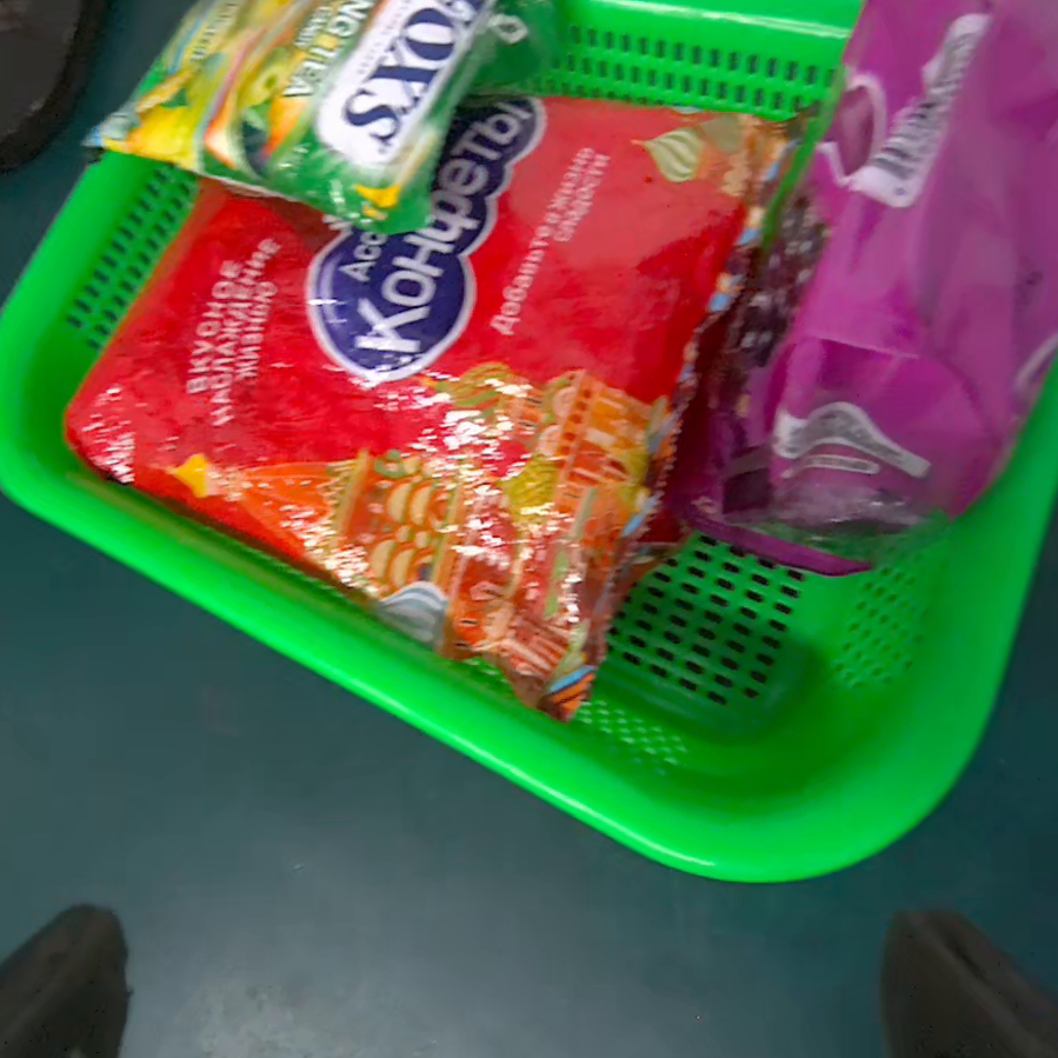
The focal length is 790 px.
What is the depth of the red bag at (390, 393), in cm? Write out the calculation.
Physical size ≈ 18.3 cm
Edges: (320, 572), (506, 100)
Size in the image = sqrt((506 - 320)^2 + (572 - 100)^2) = 507 px
Depth = focal length * physical size / size in the image = 790 * 18.3 / 507 = 28.5 cm
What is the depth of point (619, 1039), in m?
0.28
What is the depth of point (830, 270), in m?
0.19
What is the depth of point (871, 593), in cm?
28.9
